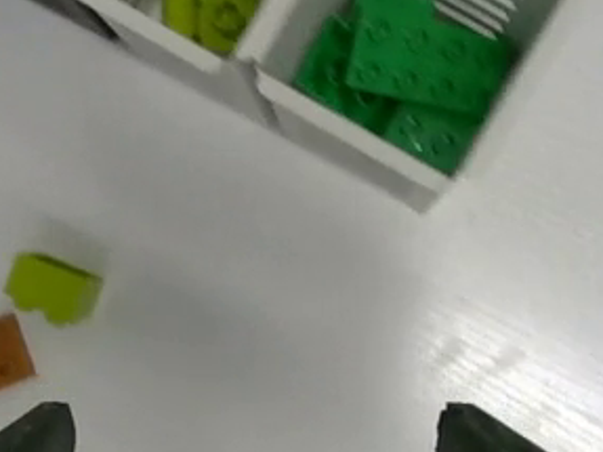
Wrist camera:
the spot at column 538, row 425 distance to camera: 0.36 m
distance from camera to the spot at column 53, row 276: 0.35 m
depth reading for the spot at column 347, row 268: 0.37 m
lens-to-spot at column 377, row 421 distance: 0.36 m
estimated depth of the spot at column 99, row 87: 0.38 m
the spot at column 463, row 345–the spot at column 377, row 421 distance: 0.05 m
3D dist the spot at column 347, row 268 to the spot at column 532, row 360: 0.09 m
depth at the spot at column 532, row 360: 0.36 m
